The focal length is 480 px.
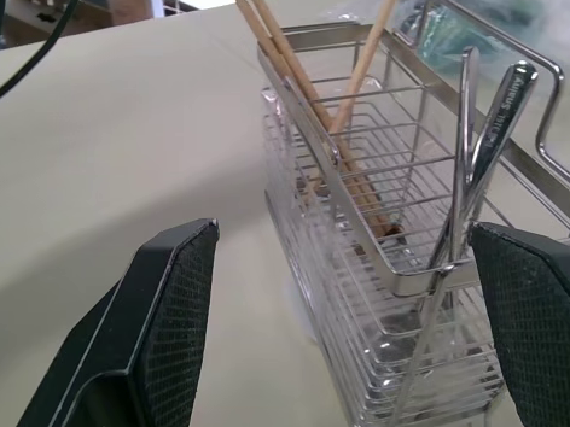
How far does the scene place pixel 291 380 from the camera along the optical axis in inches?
10.58

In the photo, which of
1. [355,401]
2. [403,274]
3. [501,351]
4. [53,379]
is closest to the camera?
[53,379]

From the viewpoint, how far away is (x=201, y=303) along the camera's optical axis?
0.291 ft

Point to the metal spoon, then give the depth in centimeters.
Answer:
(493, 129), 16.7 centimeters

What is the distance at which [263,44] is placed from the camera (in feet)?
0.898

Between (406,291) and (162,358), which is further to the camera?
(406,291)

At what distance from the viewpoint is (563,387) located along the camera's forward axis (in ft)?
0.225

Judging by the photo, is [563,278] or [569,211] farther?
[569,211]

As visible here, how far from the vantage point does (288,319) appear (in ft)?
0.988

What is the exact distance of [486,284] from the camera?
0.097 m

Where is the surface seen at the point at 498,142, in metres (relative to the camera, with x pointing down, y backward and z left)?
(-0.025, -0.169, -0.075)

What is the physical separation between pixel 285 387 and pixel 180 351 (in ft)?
0.681

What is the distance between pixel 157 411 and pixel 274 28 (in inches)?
9.52

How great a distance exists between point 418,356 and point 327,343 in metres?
0.098

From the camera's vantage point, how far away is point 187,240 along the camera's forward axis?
8.2 cm

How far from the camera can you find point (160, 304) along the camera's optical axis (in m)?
0.066

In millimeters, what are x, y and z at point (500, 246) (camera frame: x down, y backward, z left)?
(6, -90, -40)

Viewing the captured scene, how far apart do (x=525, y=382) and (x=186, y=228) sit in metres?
0.065
